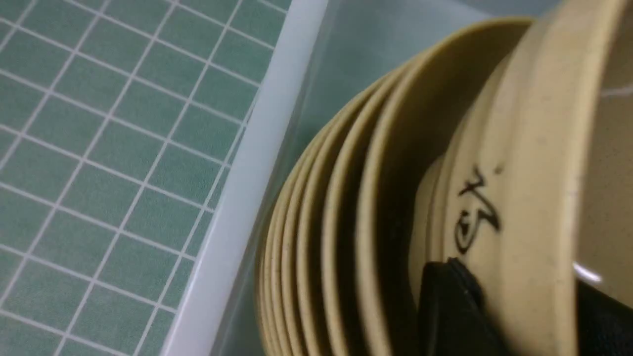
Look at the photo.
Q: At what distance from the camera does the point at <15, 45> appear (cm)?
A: 35.5
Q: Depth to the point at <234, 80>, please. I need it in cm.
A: 38.8
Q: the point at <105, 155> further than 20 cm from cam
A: Yes
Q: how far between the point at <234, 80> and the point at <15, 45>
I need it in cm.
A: 17.3
